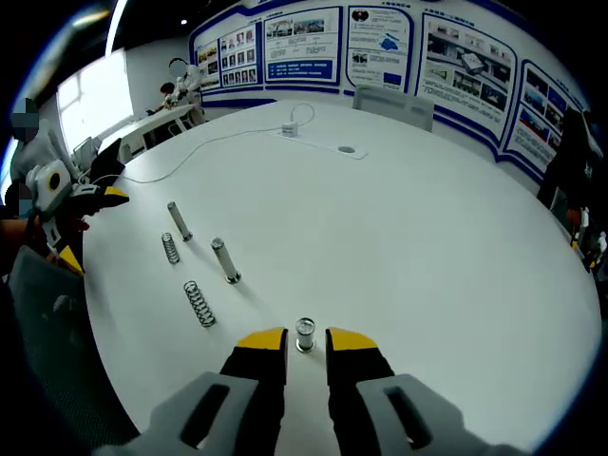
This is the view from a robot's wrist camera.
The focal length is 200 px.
From the camera's point of view, is point [144, 200] or point [161, 147] farther away? Point [161, 147].
Find the depth of point [230, 237]. ~0.244 metres.
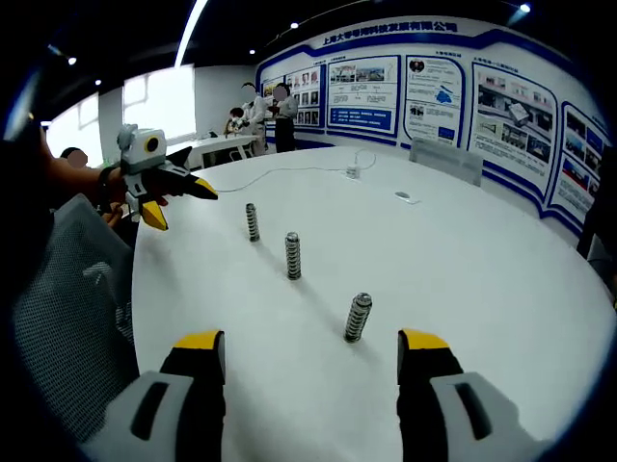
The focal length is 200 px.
From the camera's point of view, is point [195, 258] or point [313, 66] farther away? Point [313, 66].
Find the depth of point [429, 340]. ~0.078 metres.
